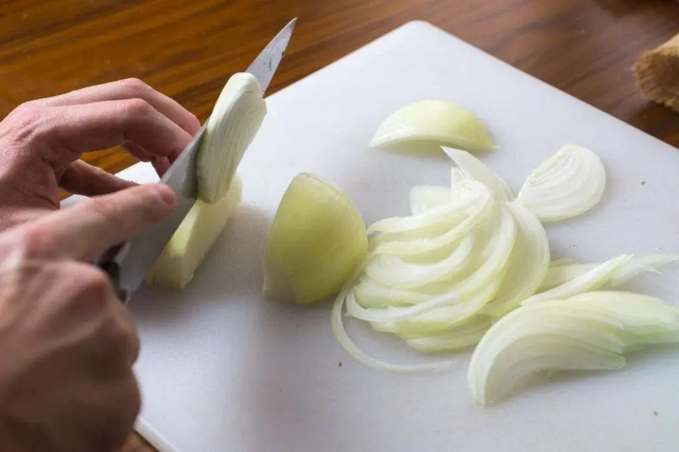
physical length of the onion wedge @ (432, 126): 63 mm
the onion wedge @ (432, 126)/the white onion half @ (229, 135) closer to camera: the white onion half
